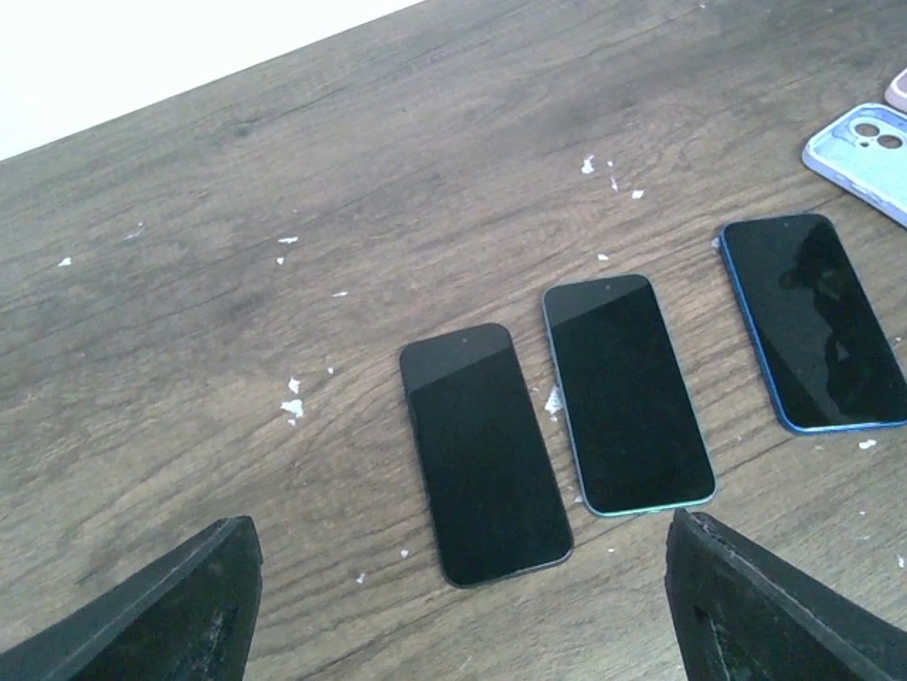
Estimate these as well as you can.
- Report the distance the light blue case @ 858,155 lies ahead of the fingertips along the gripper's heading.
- 34.0 centimeters
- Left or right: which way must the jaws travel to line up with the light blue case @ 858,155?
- Right
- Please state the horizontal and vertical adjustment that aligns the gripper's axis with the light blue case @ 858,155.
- Right 28.4 centimeters, up 3.0 centimeters
